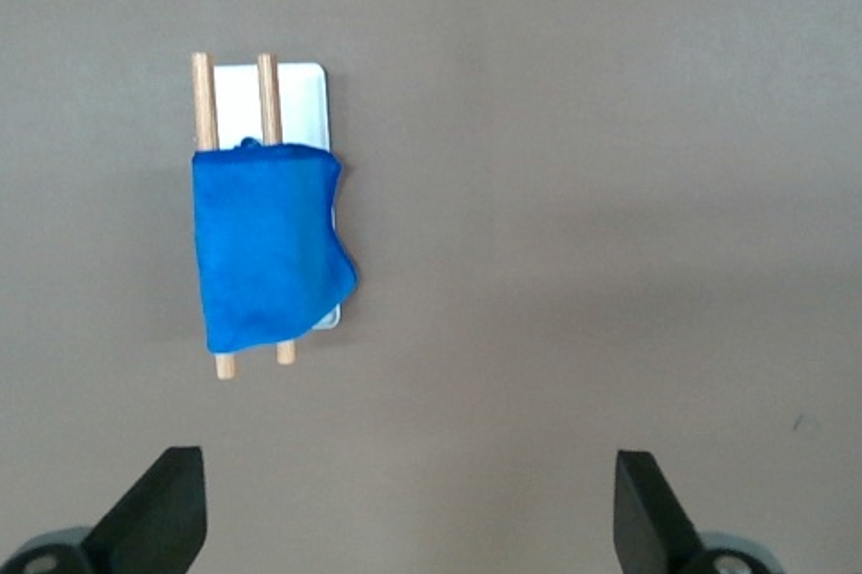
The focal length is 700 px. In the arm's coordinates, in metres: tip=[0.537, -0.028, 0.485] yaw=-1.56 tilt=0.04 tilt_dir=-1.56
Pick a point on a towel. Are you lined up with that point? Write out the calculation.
Towel: at (278, 270)
Where the gripper would land: (420, 249)
Error right in the picture ≈ -0.109 m
Error up in the picture ≈ 0.000 m
Picture right, in the arm's axes = (cos(yaw), sin(yaw)) = (cos(-1.56), sin(-1.56)) = (0.011, -1.000)
Picture up, in the arm's axes = (-sin(yaw), cos(yaw)) = (1.000, 0.011)
Move = error right · picture right + error up · picture up = -0.109 · (0.011, -1.000) + 0.000 · (1.000, 0.011) = (-0.001, 0.109) m
New position = tip + move = (0.537, -0.028) + (-0.001, 0.109) = (0.536, 0.081) m
Distance to move = √((-0.001)² + 0.109²) = 0.109 m
Lined up (within 0.02 m)? 0.109 ≥ 0.02, so no
